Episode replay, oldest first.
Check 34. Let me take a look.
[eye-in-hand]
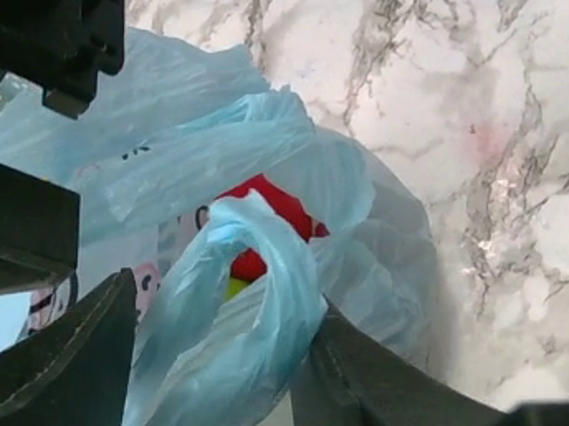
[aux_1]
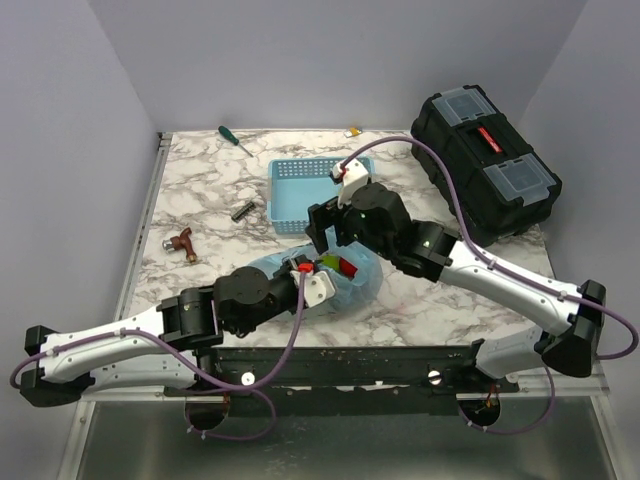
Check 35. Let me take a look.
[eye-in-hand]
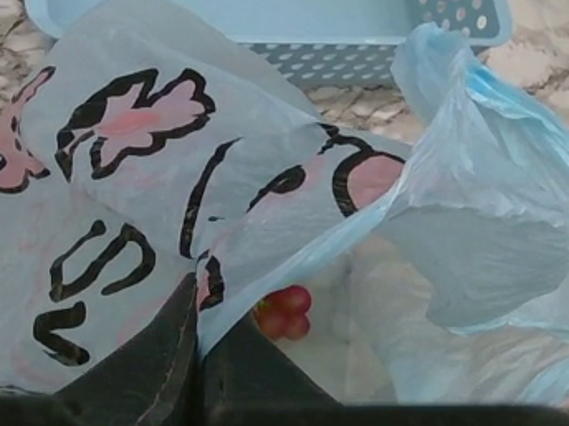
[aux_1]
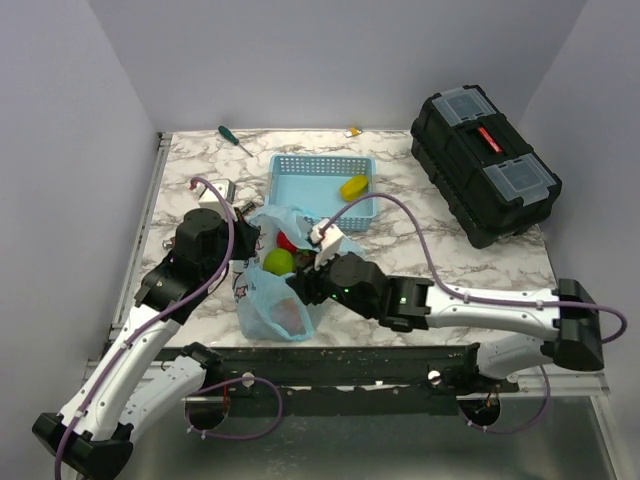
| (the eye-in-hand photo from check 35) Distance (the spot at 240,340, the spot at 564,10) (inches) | 22.4 |
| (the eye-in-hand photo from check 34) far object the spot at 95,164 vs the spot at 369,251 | spot at 369,251 |
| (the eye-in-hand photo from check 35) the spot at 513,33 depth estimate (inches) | 21.4 |
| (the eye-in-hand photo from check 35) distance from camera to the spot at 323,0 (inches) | 18.6 |
